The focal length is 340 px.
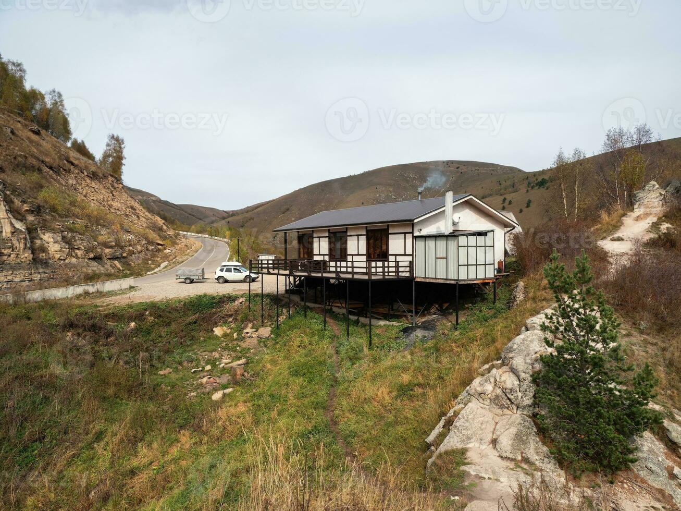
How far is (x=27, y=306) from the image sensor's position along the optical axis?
20328 mm

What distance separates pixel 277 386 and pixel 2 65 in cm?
6490

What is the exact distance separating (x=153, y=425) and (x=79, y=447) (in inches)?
81.6

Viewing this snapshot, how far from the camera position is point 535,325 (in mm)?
10586

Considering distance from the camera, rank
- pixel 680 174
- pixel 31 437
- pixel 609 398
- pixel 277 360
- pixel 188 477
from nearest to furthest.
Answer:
pixel 609 398 < pixel 188 477 < pixel 31 437 < pixel 277 360 < pixel 680 174

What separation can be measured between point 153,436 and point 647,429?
1344 centimetres

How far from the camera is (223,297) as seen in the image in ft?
81.3

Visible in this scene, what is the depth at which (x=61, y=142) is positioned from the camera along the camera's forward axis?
166 ft

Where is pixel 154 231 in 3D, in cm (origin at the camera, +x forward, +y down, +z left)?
(4878, -342, 2683)

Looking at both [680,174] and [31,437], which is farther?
[680,174]

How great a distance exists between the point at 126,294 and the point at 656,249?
109 ft

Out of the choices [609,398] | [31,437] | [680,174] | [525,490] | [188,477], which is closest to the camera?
[525,490]

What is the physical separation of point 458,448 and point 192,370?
1362cm

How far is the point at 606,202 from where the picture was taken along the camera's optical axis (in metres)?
31.9

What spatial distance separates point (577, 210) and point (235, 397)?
34193mm

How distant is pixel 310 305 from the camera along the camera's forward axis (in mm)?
23875

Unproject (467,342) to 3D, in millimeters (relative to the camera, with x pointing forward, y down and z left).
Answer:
(13570, 3482, -5102)

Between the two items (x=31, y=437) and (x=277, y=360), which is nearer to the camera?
(x=31, y=437)

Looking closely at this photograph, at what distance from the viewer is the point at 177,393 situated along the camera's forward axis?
14461 mm

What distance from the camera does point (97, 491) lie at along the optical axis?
8.78 m

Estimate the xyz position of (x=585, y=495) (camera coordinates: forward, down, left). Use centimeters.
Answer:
(598, 423, -433)

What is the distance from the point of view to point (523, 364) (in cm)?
914

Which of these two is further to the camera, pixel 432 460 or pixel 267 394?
pixel 267 394
